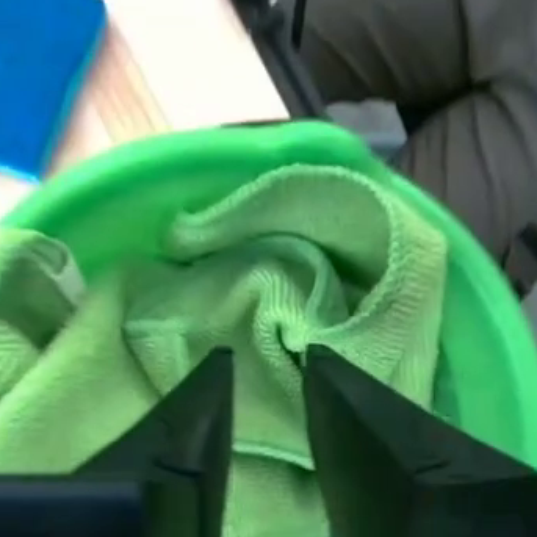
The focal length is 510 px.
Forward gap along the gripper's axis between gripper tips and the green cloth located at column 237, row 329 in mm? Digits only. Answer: 44
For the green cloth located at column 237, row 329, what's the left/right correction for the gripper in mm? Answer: left: 7
